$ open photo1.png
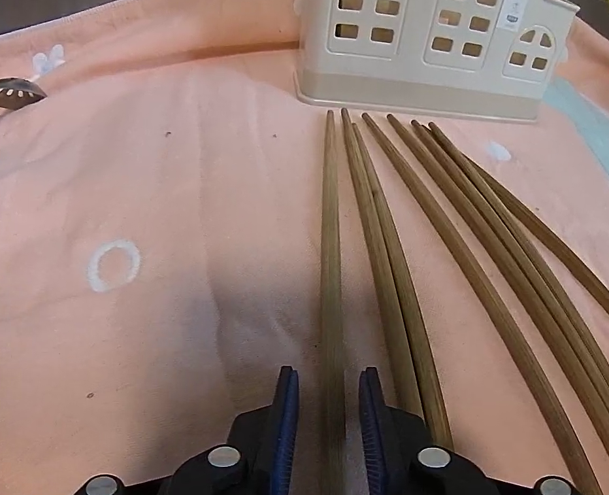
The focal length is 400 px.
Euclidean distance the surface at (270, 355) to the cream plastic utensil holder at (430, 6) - 21.3 cm
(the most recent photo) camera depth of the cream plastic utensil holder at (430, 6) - 20.2 cm
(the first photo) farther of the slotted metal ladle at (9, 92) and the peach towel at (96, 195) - the slotted metal ladle
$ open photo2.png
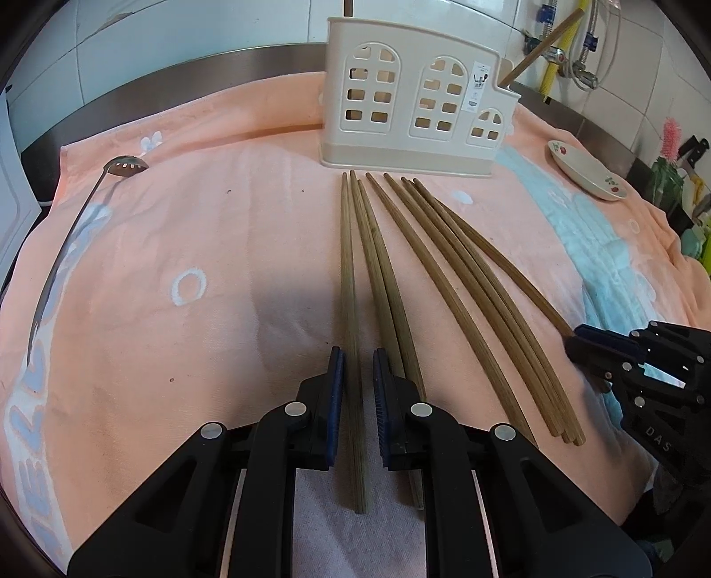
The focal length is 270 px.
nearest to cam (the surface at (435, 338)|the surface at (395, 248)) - the surface at (435, 338)
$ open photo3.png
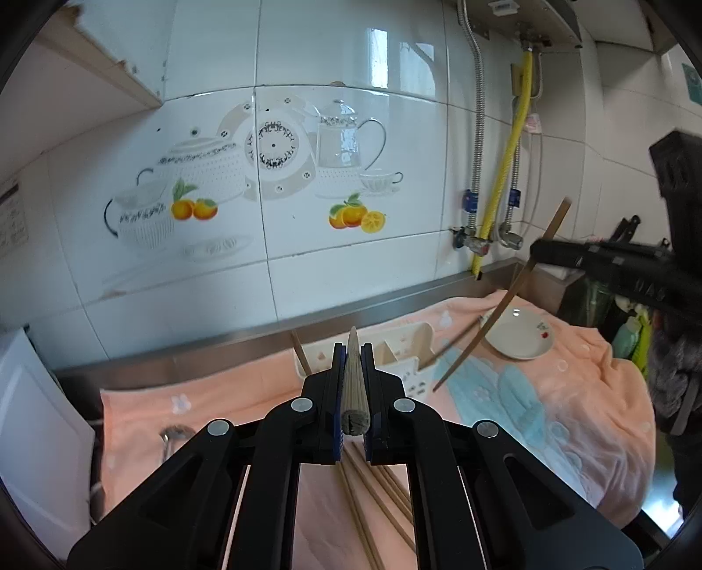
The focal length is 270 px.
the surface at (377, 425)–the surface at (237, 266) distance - 34.5 cm
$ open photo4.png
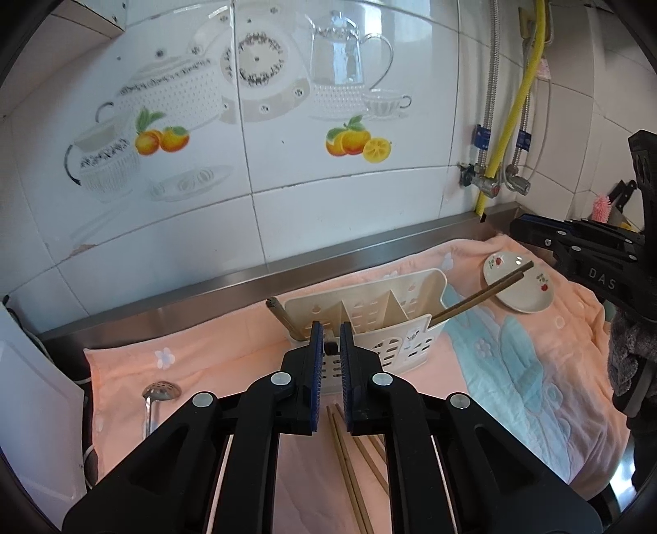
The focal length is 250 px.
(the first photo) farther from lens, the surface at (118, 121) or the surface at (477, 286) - the surface at (118, 121)
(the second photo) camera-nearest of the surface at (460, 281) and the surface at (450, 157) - the surface at (460, 281)
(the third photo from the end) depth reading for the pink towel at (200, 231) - 16.8 cm
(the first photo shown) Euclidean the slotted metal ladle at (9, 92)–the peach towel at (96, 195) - 14.6 cm
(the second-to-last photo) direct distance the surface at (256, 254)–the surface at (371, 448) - 34.7 cm
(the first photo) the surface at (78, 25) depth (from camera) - 26.9 cm
